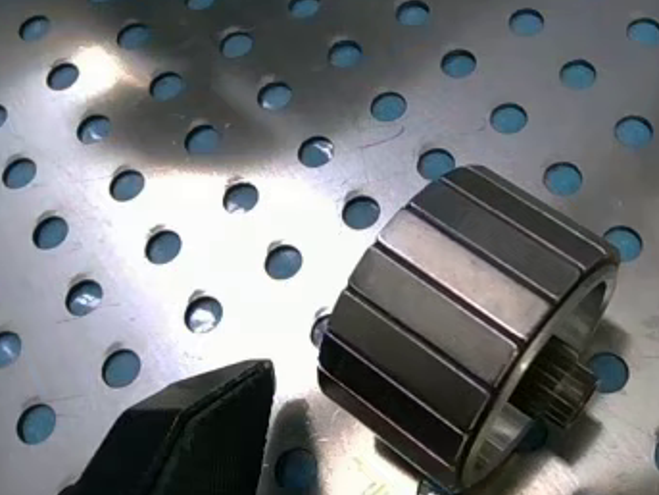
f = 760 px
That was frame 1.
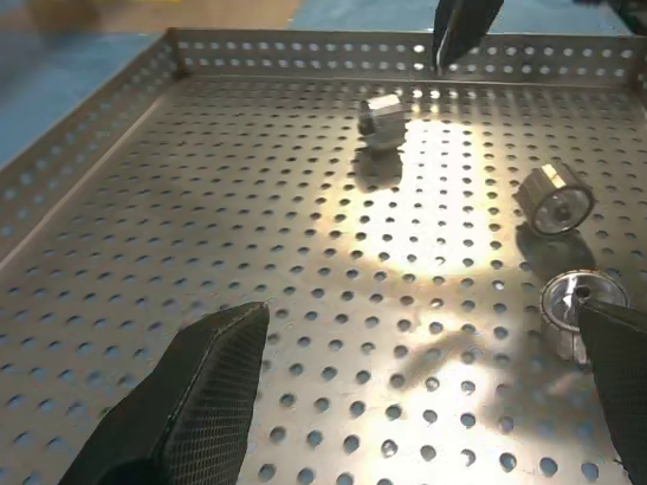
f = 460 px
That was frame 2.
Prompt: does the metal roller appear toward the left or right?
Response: right

